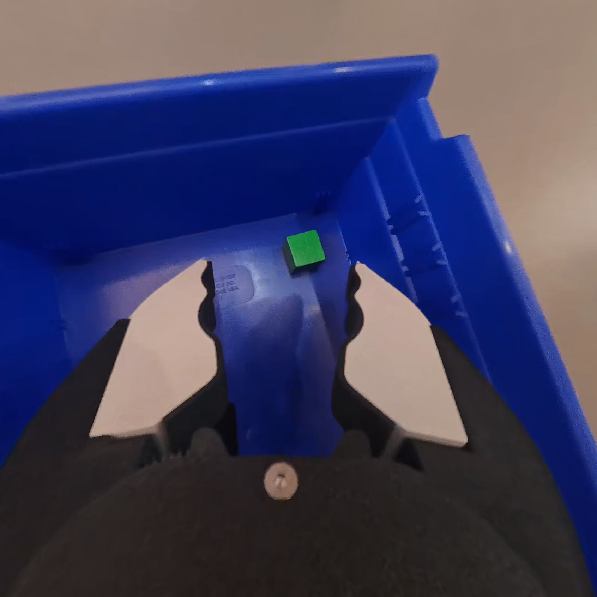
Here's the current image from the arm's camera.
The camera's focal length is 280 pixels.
**Check whether the spot at [322, 581] lies at a greater depth than the spot at [296, 450].**
no

**Check whether the spot at [51, 297] lies at a greater depth than the spot at [26, 329].**
yes

**Check whether the spot at [206, 361] lies at a greater depth than the spot at [304, 142].**
no

**Q: distance between the spot at [322, 581] and the spot at [26, 329]?**
0.17 meters

**Checking: how far is the spot at [433, 11] from my camera right now?**
0.25 meters

